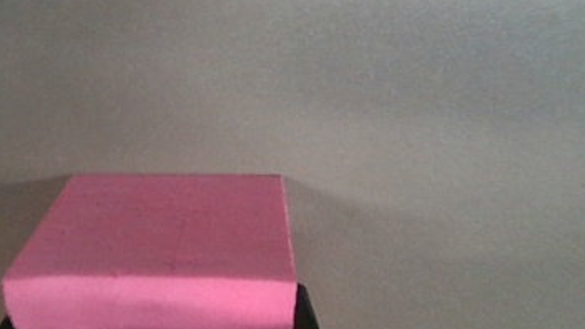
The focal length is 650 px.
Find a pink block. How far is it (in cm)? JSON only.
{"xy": [148, 289], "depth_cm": 12.4}
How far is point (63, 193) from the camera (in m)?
0.167
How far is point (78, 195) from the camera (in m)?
0.166
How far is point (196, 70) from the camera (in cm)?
17.4
